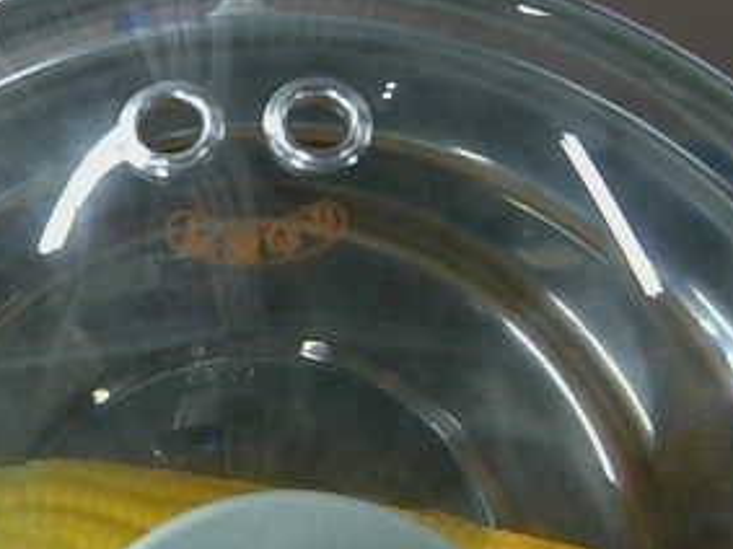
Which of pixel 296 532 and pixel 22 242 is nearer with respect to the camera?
pixel 296 532

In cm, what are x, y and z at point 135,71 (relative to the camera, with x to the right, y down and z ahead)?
(-4.1, -3.7, 21.2)

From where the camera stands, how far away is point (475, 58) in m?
0.21

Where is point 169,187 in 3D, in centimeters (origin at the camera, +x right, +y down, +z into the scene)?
(-3.9, -1.7, 23.3)

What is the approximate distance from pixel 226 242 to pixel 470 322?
5.6 cm

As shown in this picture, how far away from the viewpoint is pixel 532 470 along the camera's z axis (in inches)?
10.84

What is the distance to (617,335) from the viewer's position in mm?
247

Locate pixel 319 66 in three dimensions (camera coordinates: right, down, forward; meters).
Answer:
(-0.009, -0.038, 0.218)

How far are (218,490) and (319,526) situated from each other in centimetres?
10.4

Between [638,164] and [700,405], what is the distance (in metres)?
0.05

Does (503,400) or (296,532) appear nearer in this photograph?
(296,532)

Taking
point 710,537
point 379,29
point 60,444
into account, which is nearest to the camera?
point 379,29

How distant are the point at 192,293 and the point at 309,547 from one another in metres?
0.11

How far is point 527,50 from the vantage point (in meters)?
0.21

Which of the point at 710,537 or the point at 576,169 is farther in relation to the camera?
the point at 710,537

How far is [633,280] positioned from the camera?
9.29 inches

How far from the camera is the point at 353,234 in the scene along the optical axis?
0.25 metres

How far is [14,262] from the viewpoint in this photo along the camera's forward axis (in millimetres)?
231

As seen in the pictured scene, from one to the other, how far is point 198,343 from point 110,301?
1.13 inches

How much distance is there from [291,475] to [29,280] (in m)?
0.08

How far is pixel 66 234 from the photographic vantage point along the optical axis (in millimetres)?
233

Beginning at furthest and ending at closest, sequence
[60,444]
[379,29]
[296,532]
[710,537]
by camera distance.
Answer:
1. [60,444]
2. [710,537]
3. [379,29]
4. [296,532]

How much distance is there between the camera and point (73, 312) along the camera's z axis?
250mm
